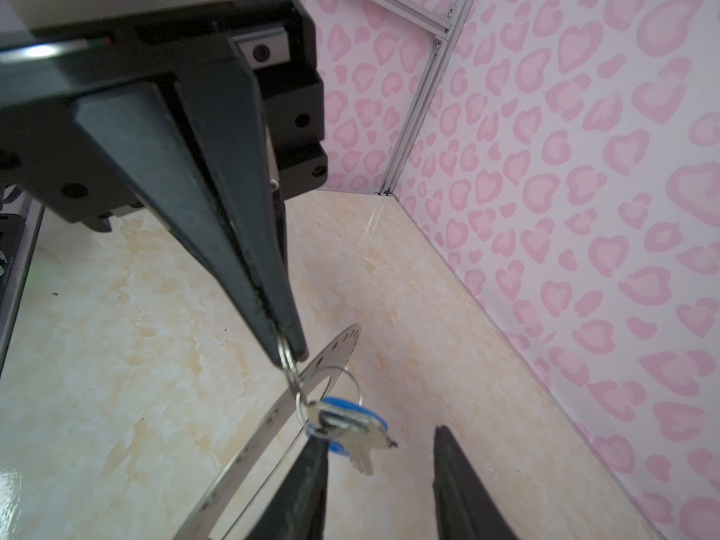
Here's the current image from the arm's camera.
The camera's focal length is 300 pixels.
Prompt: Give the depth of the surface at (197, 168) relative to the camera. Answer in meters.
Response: About 0.086 meters.

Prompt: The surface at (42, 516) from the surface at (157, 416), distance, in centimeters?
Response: About 9.5 centimeters.

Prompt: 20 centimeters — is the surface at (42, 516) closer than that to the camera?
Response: No.

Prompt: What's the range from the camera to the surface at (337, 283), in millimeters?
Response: About 564 millimeters.

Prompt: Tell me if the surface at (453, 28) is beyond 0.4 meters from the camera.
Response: Yes.

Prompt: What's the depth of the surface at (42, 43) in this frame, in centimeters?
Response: About 8.5 centimeters.

